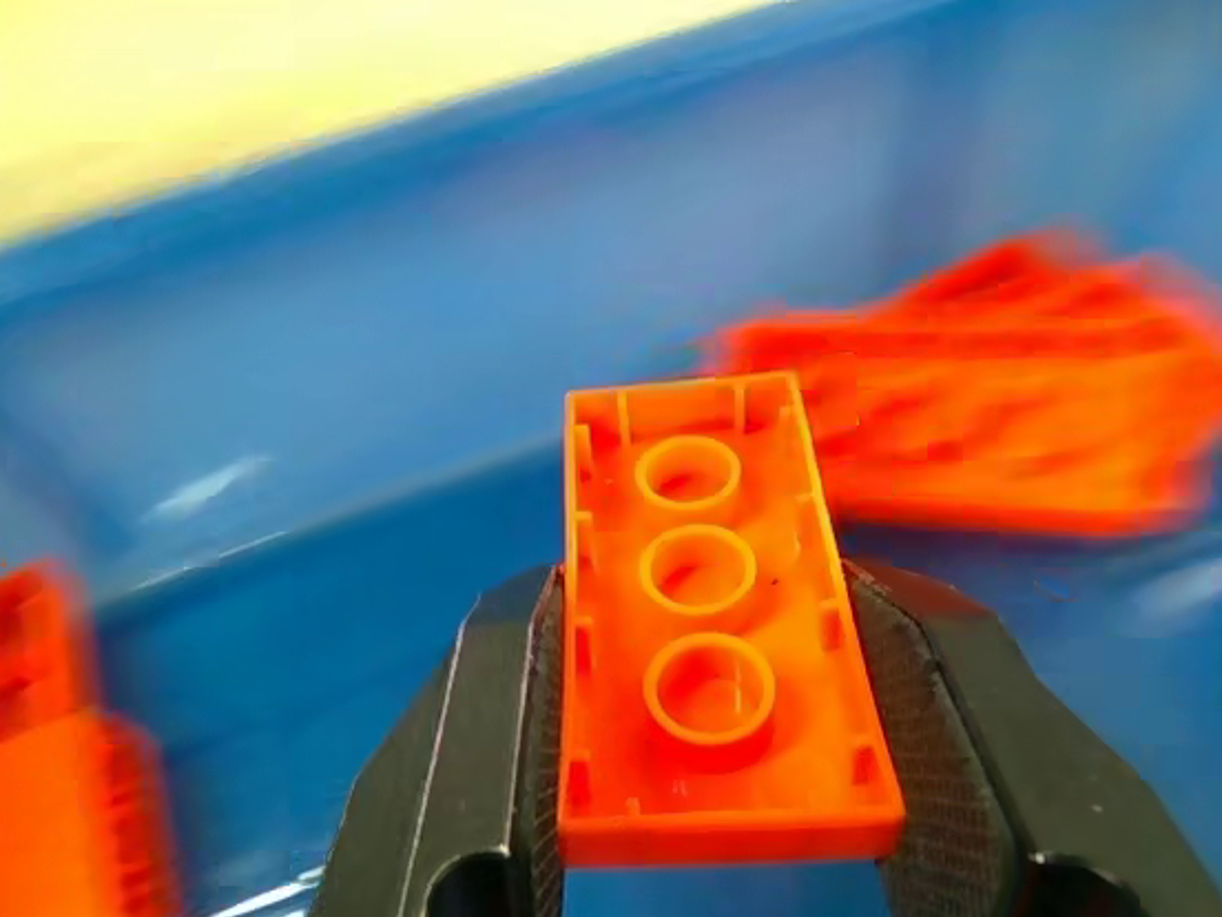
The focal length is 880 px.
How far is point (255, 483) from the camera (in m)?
0.15
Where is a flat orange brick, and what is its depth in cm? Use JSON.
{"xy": [718, 623], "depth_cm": 8.9}
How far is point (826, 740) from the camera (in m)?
0.08
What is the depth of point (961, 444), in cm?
13.0
